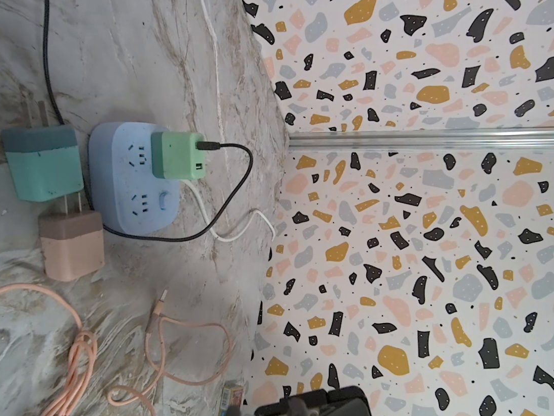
If this photo were rotated 180 degrees, would the green adapter at column 177, row 157 end up to the left or right of the teal adapter at column 43, row 149?
=> left
If a robot asked for the rightmost of the green adapter at column 177, row 157 and the teal adapter at column 43, row 149 picked the green adapter at column 177, row 157, did it make a mistake?
=> no
